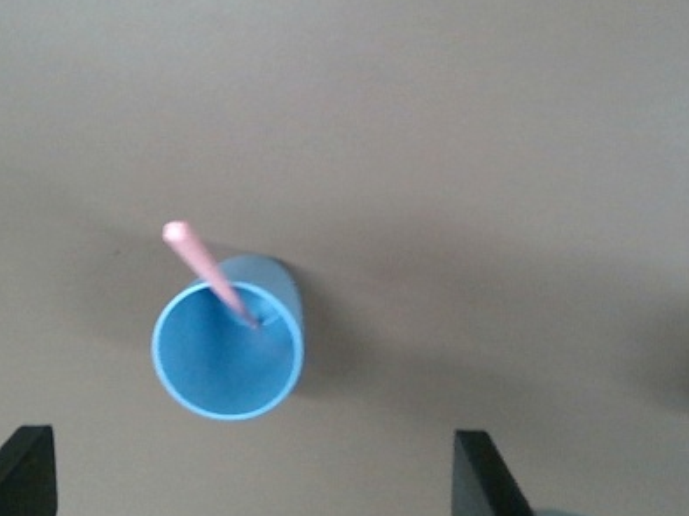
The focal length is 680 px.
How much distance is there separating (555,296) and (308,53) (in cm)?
22.6

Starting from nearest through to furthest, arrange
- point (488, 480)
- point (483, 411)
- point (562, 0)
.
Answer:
point (488, 480) → point (562, 0) → point (483, 411)

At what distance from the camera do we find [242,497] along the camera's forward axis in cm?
49.7

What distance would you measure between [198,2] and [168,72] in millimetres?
48

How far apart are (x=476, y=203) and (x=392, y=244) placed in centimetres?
6.0

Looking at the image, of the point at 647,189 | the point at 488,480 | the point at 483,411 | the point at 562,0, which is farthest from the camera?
the point at 483,411

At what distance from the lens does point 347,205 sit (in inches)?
17.39

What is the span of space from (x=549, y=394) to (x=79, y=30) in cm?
39.3

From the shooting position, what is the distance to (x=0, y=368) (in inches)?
18.61

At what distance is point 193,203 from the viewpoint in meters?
0.442

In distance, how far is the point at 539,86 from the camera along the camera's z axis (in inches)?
16.60

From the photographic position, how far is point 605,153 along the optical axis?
43.3 centimetres

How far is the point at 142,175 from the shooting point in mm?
437

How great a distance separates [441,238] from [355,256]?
2.25 inches

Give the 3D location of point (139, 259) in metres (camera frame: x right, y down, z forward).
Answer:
(-0.139, 0.001, 0.452)

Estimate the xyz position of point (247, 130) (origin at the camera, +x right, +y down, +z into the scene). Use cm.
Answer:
(-6.3, -8.3, 42.9)

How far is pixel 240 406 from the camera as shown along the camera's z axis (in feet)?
1.225

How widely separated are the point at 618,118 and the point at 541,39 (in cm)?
7.0

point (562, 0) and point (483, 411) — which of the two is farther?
point (483, 411)

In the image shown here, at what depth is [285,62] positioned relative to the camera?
0.418 meters

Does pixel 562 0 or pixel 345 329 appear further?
pixel 345 329

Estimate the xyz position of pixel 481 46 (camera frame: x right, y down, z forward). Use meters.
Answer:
(0.085, -0.132, 0.415)

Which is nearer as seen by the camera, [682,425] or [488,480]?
[488,480]
